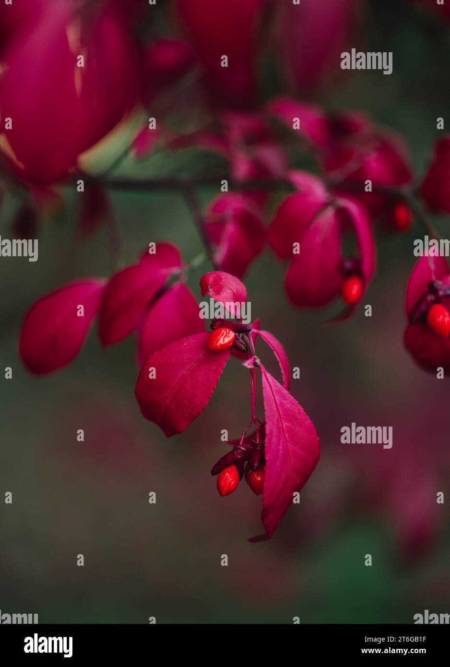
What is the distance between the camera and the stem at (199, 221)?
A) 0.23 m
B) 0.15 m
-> A) 0.23 m
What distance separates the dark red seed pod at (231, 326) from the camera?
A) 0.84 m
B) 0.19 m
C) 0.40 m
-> B) 0.19 m
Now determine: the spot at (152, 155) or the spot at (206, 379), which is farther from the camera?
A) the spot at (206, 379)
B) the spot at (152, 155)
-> B) the spot at (152, 155)
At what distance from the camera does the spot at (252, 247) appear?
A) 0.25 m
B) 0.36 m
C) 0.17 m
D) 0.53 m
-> A) 0.25 m
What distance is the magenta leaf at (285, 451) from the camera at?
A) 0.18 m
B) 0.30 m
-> A) 0.18 m
